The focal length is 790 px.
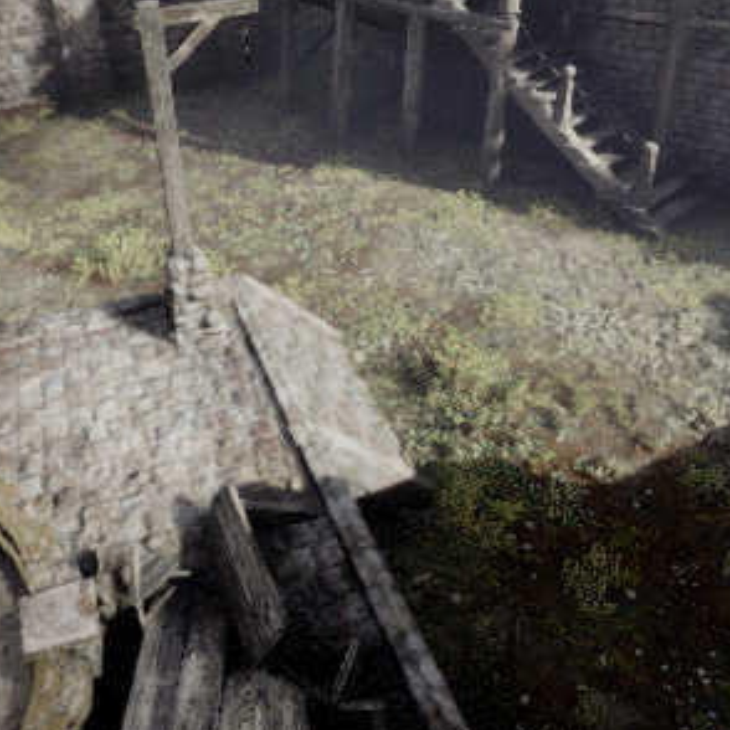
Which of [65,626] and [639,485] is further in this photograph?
[639,485]

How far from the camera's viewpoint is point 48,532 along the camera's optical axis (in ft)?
25.8

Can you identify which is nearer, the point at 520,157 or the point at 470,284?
the point at 470,284

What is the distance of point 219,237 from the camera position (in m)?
16.8

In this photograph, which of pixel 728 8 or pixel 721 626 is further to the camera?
pixel 728 8

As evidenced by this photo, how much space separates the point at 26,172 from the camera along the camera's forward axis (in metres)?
20.3

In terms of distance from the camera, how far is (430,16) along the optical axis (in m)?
17.3

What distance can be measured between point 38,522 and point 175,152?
4869 millimetres

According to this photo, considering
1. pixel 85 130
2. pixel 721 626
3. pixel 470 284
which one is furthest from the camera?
pixel 85 130

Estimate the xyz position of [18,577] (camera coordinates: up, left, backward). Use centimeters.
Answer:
(-203, 340, -775)

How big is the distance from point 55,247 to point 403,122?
8905 millimetres

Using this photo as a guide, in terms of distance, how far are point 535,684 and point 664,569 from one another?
229cm

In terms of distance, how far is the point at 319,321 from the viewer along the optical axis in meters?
13.8

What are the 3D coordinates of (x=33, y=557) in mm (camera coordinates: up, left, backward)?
(-1820, 3223, -7658)

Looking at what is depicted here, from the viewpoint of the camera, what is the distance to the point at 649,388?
43.1 feet

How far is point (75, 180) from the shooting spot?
20170mm

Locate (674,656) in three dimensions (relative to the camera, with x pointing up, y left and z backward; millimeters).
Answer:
(-2938, -3127, -9687)

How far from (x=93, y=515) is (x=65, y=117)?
1724cm

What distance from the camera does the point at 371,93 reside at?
23.2 m

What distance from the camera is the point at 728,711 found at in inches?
369

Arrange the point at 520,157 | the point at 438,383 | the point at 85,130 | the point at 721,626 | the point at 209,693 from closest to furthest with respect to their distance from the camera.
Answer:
1. the point at 209,693
2. the point at 721,626
3. the point at 438,383
4. the point at 520,157
5. the point at 85,130

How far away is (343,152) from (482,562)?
497 inches

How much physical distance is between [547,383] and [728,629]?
13.7 feet
